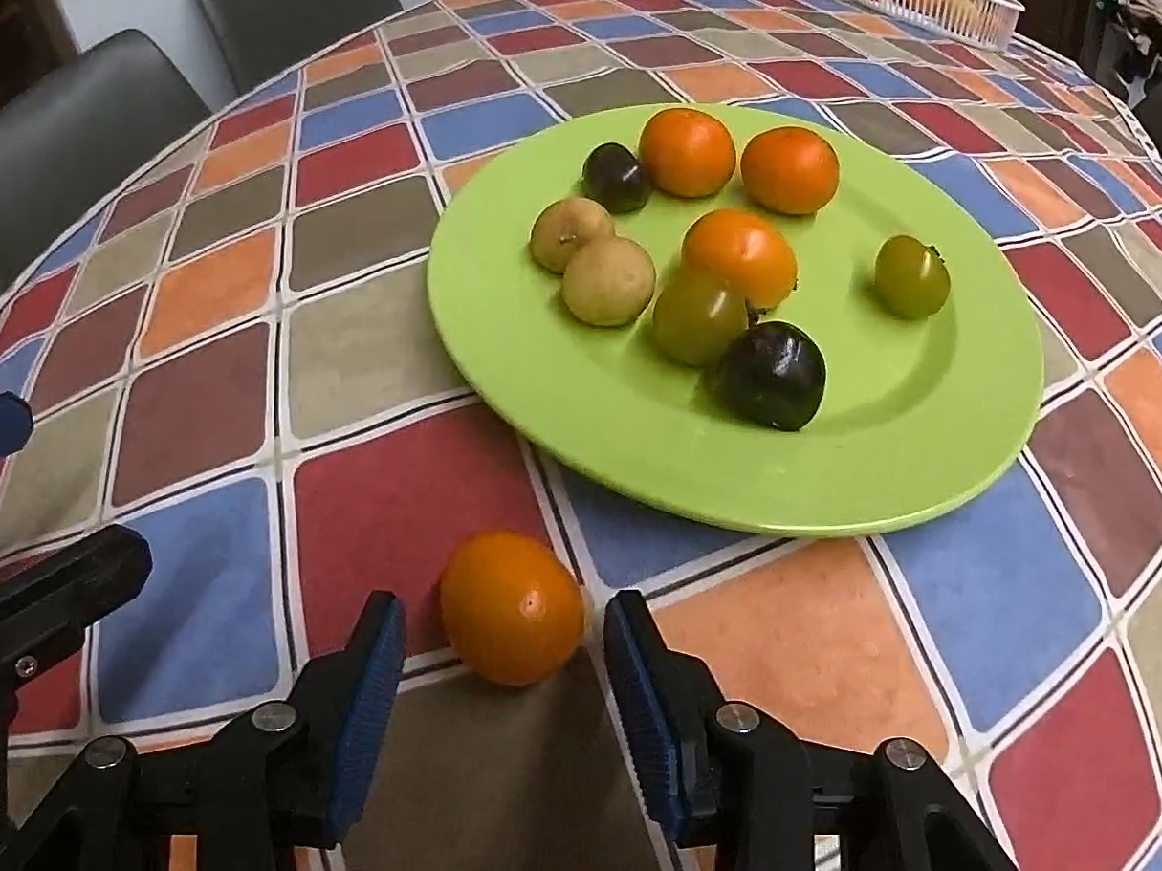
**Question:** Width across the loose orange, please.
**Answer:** 2.9 centimetres

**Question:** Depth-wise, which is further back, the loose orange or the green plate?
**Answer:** the green plate

